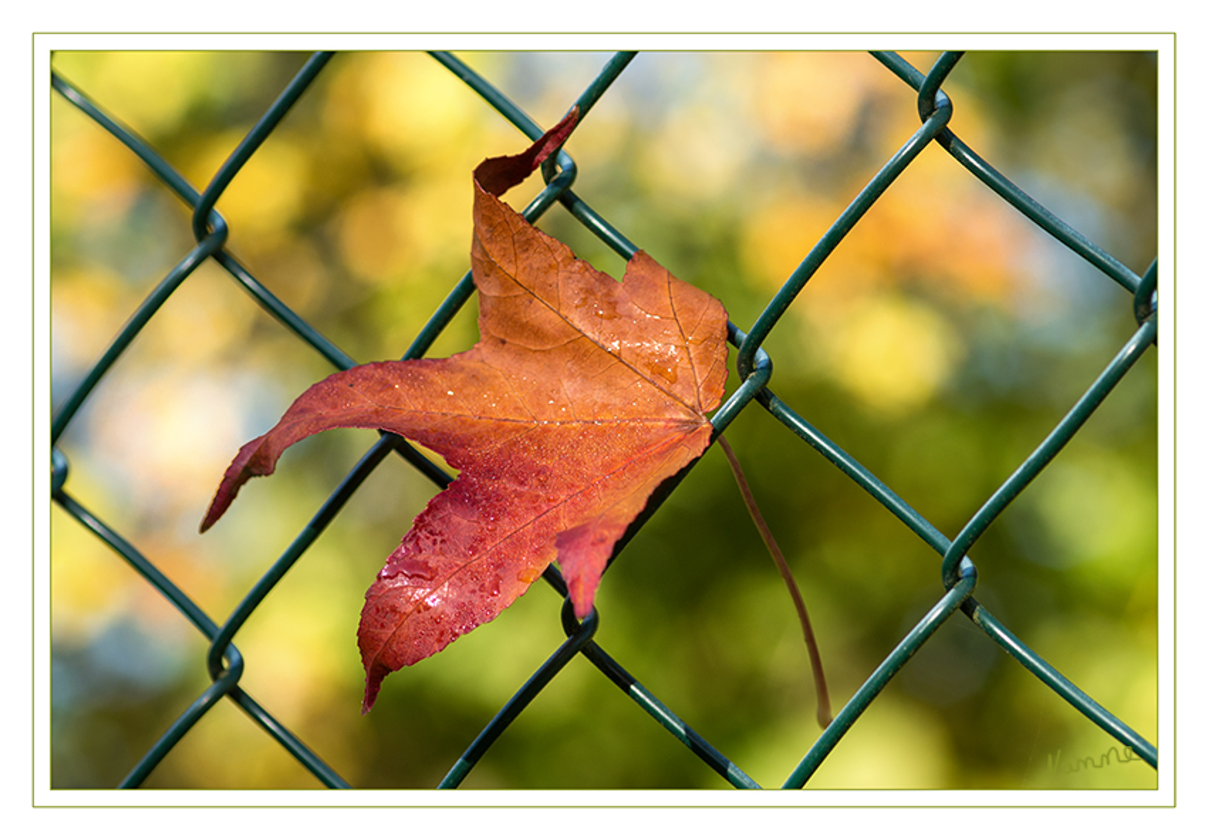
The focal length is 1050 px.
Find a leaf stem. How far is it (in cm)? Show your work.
Pixel: (789, 583)
Endpoints: (724, 435), (832, 719)
Span in the image = √((832 − 724)² + (719 − 435)²) = 304 px
Physical span ≈ 5.3 cm
Depth = focal length × physical span ÷ span in the image = 1050 × 5.3 ÷ 304 = 18.3 cm
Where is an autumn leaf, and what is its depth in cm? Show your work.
Pixel: (522, 427)
Endpoints: (364, 708), (650, 260)
Span in the image = √((650 − 364)² + (708 − 260)²) = 532 px
Physical span ≈ 8.5 cm
Depth = focal length × physical span ÷ span in the image = 1050 × 8.5 ÷ 532 = 16.8 cm
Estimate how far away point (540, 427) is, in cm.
17.0
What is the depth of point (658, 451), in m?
0.167
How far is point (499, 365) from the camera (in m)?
0.171
